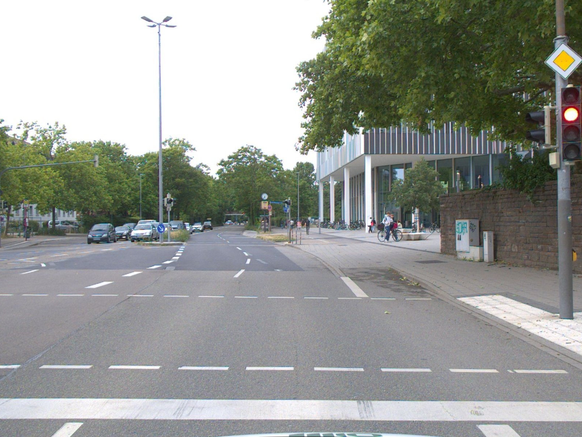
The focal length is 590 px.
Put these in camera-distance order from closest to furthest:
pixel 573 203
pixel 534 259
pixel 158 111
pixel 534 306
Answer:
pixel 534 306 → pixel 573 203 → pixel 534 259 → pixel 158 111

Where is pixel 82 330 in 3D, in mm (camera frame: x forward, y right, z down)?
(8128, -2851, 1460)

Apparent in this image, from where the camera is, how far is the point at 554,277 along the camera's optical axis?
13.8 meters

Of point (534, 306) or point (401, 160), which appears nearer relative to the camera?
point (534, 306)

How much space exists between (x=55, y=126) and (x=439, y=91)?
64.1m

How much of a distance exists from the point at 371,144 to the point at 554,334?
56.5 meters

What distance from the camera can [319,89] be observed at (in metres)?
18.4

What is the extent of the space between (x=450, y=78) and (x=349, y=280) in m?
5.43

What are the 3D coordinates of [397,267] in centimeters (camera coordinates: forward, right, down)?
(1902, 345, 150)

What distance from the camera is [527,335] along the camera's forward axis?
798 cm

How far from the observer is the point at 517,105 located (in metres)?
22.1

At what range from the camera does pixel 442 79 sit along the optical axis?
1402cm

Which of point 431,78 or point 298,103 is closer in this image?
point 431,78

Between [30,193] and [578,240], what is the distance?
5177cm

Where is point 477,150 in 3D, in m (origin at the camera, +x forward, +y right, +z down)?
(63.95, 20.50, -7.07)

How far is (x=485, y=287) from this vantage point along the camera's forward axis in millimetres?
12997

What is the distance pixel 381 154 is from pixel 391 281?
4995 cm

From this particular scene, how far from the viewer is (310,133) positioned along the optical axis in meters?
19.3

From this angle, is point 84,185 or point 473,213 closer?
point 473,213

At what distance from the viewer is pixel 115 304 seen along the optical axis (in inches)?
417

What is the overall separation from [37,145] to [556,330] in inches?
2293

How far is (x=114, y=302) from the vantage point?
10963mm

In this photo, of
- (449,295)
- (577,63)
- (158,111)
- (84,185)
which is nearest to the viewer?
(577,63)
